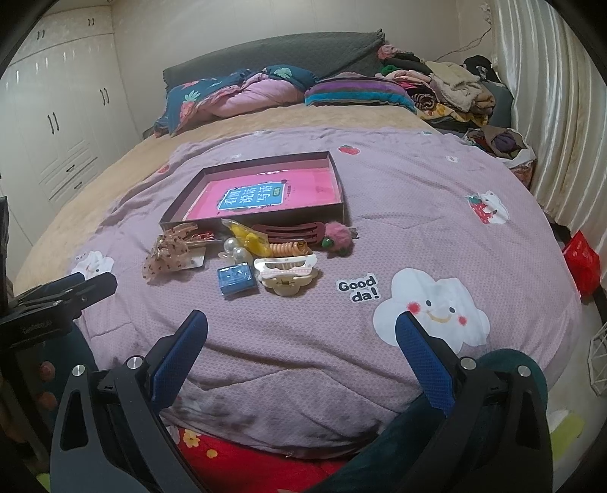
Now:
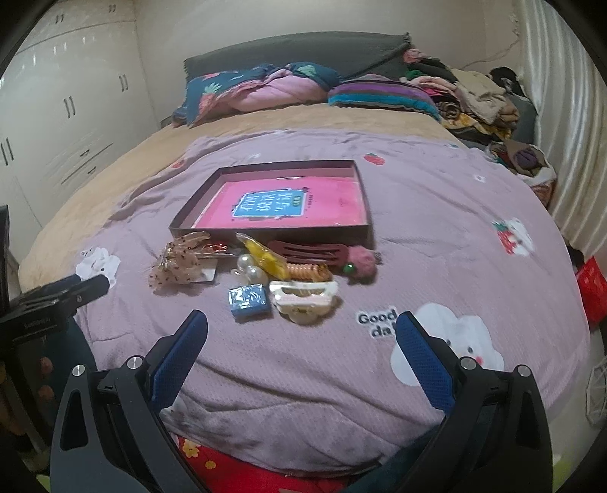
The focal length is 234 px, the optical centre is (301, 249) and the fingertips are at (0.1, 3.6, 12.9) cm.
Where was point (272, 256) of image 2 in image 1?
[254, 234]
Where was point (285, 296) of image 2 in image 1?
[268, 270]
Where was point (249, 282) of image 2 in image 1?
[235, 262]
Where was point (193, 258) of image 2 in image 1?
[183, 246]
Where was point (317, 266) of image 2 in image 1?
[297, 243]
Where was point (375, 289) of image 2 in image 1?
[352, 260]
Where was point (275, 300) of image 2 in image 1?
[260, 275]
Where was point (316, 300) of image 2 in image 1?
[298, 271]
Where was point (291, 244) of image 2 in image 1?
[272, 226]
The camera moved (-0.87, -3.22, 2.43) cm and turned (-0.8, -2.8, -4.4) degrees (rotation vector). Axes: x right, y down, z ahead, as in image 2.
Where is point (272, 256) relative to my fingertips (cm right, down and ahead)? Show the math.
Same point in image 1: (254, 234)
Lens distortion: small
Corrected for the turn = (254, 234) rotated by (0.8, 2.8, 4.4) degrees = (267, 228)
Parallax in y = 228 − 256 = -28 px
Pixels from centre = 228 − 249 = -21 px
Depth = (focal length × move down − pixels from centre × move ahead) / parallax = (234 × (-3.22) − (-21) × 2.43) / (-28) = (-753.48 − (-51.03)) / (-28) = -702.45 / (-28) = 25.1 cm
Right of the camera = (x − centre x) × depth / focal length = (272 − 301) × 25.1 / 234 = -3.1 cm
Down from the camera = (y − centre y) × depth / focal length = (256 − 249) × 25.1 / 234 = 0.8 cm
From the fingertips = (right, down, depth) − fingertips = (-3.1, 0.8, 25.1) − (0.1, 3.6, 12.9) = (-3.2, -2.8, 12.2) cm
Between the fingers? no
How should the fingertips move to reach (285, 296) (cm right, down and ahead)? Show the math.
Same point in image 1: (268, 270)
Lens distortion: small
Corrected for the turn = (268, 270) rotated by (0.8, 2.8, 4.4) degrees = (278, 264)
Parallax in y = 264 − 296 = -32 px
Pixels from centre = 264 − 249 = 15 px
Depth = (focal length × move down − pixels from centre × move ahead) / parallax = (234 × (-3.22) − 15 × 2.43) / (-32) = (-753.48 − 36.45) / (-32) = -789.93 / (-32) = 24.7 cm
Right of the camera ≈ -1.8 cm
Down from the camera ≈ 5.1 cm
From the fingertips = (right, down, depth) − fingertips = (-1.8, 5.1, 24.7) − (0.1, 3.6, 12.9) = (-1.9, 1.5, 11.8) cm
Between the fingers? no
